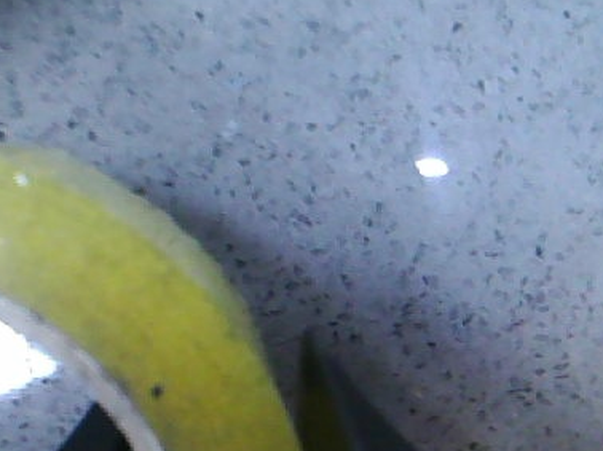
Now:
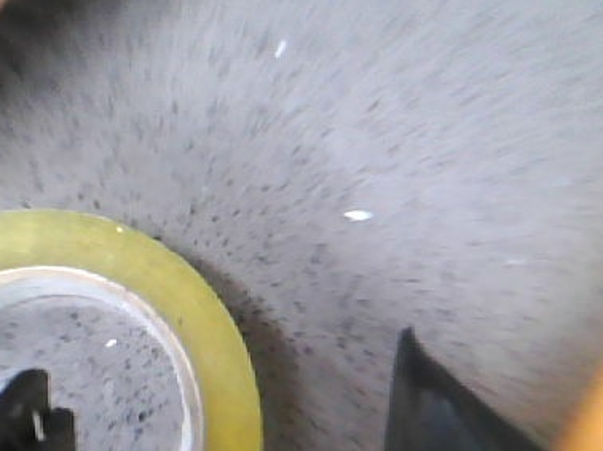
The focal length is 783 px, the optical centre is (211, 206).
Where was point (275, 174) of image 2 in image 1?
[325, 109]
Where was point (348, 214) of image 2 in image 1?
[417, 164]
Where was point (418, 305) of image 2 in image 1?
[501, 286]
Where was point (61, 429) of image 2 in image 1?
on the gripper
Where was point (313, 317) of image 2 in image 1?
[363, 296]
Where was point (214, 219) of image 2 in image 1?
[243, 162]
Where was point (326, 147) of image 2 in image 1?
[393, 77]
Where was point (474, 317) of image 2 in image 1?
[571, 307]
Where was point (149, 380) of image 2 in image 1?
hidden
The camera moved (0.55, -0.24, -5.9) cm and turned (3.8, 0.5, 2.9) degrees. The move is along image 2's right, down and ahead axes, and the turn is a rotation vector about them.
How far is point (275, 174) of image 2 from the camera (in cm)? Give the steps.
In image 1: (325, 109)
Lens distortion: small
Without the rotation = (325, 109) rotated by (-3.8, -0.5, -2.9) degrees = (314, 156)
Disparity in x = 314 − 275 = 39 px
Pixels from centre = 314 − 211 = 103 px
Depth = (focal length × move right − pixels from centre × move ahead) / disparity = (783 × 0.55 − 103 × (-5.9)) / 39 = (430.65 − (-607.7)) / 39 = 1038.35 / 39 = 26.6 cm
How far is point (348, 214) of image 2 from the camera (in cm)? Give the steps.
In image 1: (417, 164)
Lens distortion: small
Without the rotation = (417, 164) rotated by (-3.8, -0.5, -2.9) degrees = (408, 206)
Disparity in x = 408 − 348 = 60 px
Pixels from centre = 408 − 211 = 197 px
Depth = (focal length × move right − pixels from centre × move ahead) / disparity = (783 × 0.55 − 197 × (-5.9)) / 60 = (430.65 − (-1162.3)) / 60 = 1592.95 / 60 = 26.5 cm
